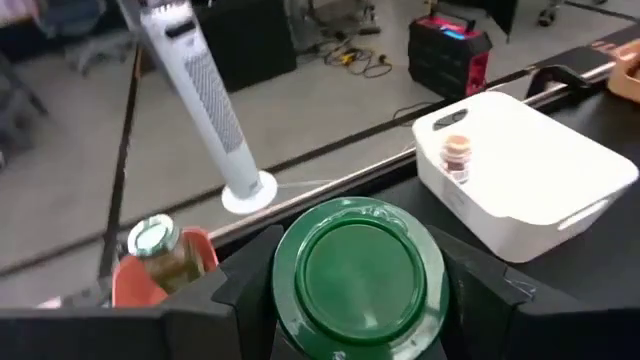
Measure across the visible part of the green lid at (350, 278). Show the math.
True size ≈ 4.5 cm
Edges: (271, 278), (447, 278)
Size in pixels = 447 − 271 = 176 px
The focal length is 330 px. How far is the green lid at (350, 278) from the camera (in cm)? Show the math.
Depth = focal length × true size / size in pixels = 330 × 4.5 / 176 = 8.4 cm
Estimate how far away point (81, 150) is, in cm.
232.6
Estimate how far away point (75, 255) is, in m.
1.619
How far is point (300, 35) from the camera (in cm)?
276.8
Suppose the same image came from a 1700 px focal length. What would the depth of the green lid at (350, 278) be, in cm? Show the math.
Depth = focal length × true size / size in pixels = 1700 × 4.5 / 176 = 43.5 cm
